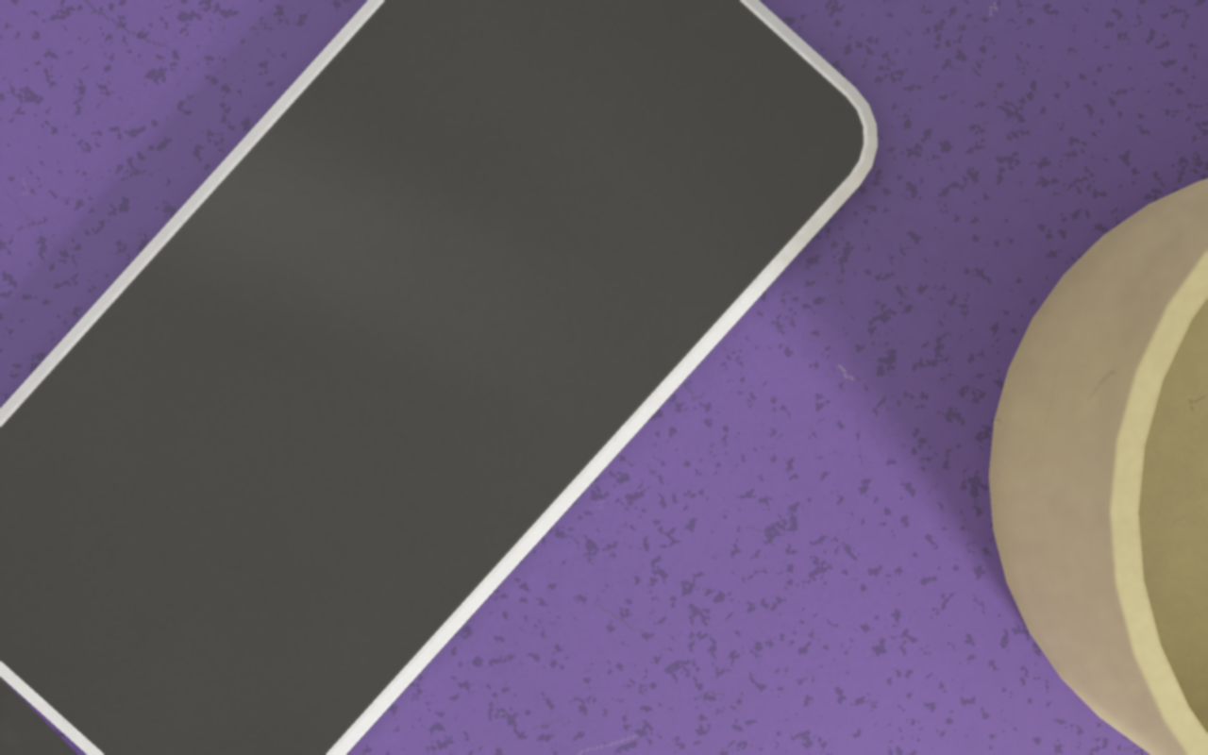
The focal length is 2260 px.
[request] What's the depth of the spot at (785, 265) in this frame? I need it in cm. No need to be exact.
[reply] Estimated at 32 cm.
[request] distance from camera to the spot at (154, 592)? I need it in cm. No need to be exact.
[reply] The spot at (154, 592) sits about 32 cm away.
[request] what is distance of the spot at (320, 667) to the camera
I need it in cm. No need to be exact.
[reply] Depth: 32 cm.
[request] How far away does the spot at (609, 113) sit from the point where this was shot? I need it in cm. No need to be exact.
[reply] 32 cm.
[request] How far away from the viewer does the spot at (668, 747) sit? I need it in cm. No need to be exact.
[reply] Somewhere near 33 cm.
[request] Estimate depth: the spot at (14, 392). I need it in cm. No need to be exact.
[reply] Maybe 33 cm.
